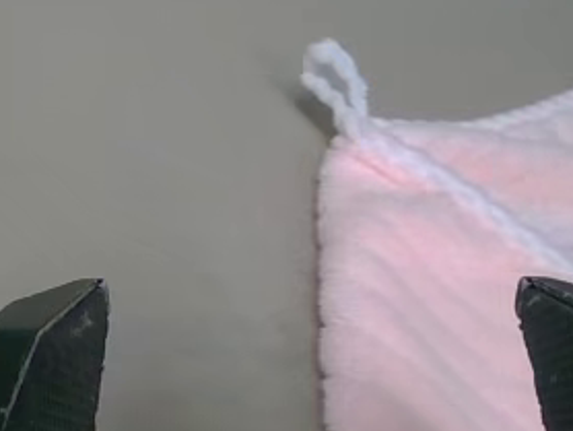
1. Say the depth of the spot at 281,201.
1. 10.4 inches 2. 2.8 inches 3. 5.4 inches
1. 10.4 inches
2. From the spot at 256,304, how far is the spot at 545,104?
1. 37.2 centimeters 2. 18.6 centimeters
2. 18.6 centimeters
